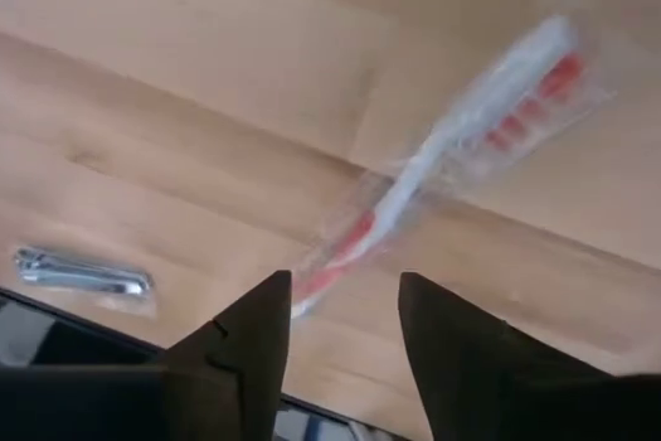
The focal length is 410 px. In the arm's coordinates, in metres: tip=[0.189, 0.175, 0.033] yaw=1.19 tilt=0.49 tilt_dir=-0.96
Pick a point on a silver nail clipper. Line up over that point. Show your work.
Silver nail clipper: pixel (50, 269)
Going straight down, the gripper lands at: (379, 197)
Offset right in the image ≈ -0.171 m
Offset up in the image ≈ -0.089 m
Image right, in the arm's axes = (cos(yaw), sin(yaw)) = (cos(1.19), sin(1.19)) = (0.372, 0.928)
Image up, in the arm's axes = (-sin(yaw), cos(yaw)) = (-0.928, 0.372)
Move = offset right * image right + offset up * image up = -0.171 * (0.372, 0.928) + (-0.089) * (-0.928, 0.372) = (0.019, -0.192) m
Target = tip + move = (0.189, 0.175) + (0.019, -0.192) = (0.208, -0.017) m
Distance to move = sqrt(0.019^2 + (-0.192)^2) = 0.193 m
Lined up before the move (within 0.02 m)? 0.193 >= 0.02, so no
